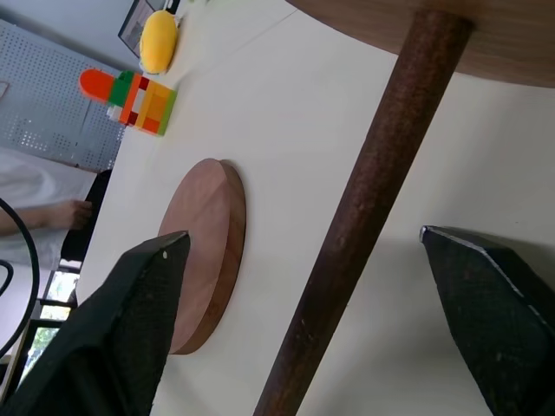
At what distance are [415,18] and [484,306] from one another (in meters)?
0.066

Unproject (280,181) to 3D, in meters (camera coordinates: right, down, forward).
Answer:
(0.003, -0.016, 0.199)

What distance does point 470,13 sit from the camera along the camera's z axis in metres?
0.070

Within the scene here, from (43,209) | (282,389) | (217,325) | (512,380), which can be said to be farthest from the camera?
(43,209)

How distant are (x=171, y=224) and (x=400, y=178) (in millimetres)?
245

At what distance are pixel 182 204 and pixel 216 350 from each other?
0.415 feet

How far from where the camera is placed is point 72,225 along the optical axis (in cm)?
94.3

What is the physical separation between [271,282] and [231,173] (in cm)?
8.6

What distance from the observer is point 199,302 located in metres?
0.208

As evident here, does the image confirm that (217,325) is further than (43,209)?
No

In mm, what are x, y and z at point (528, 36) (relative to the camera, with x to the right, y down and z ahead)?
(53, -36, 70)

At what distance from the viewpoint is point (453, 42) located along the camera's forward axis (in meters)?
0.073

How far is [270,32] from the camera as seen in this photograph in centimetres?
27.1

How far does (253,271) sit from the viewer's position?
0.194m

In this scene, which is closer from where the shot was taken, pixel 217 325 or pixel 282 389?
pixel 282 389

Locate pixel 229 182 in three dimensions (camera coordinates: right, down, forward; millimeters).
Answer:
(-30, -17, 220)

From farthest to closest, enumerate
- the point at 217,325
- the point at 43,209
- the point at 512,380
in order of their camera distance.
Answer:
the point at 43,209, the point at 217,325, the point at 512,380

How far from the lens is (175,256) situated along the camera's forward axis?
8.6cm

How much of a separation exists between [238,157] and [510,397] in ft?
0.699

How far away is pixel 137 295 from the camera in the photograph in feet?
0.210

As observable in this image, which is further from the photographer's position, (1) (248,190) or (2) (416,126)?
(1) (248,190)

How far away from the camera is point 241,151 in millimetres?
251

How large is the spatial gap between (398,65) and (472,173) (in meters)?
0.046
